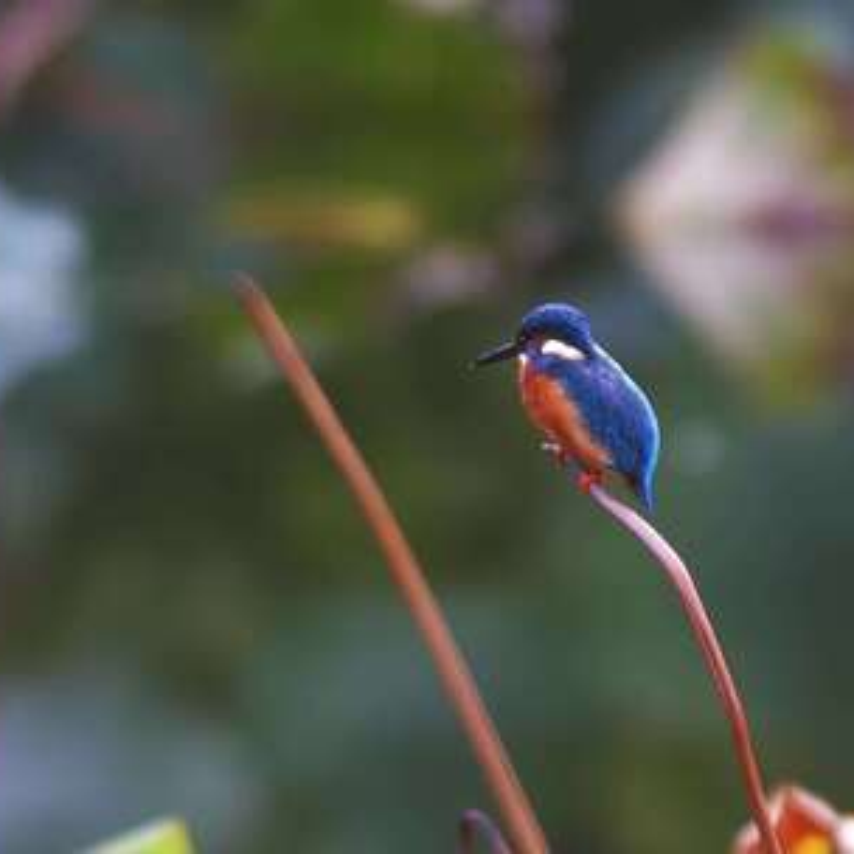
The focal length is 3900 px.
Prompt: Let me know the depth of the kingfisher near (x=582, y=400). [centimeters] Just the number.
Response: 198

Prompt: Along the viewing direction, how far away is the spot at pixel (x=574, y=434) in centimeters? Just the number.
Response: 197

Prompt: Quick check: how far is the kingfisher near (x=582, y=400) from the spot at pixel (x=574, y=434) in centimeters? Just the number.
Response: 2

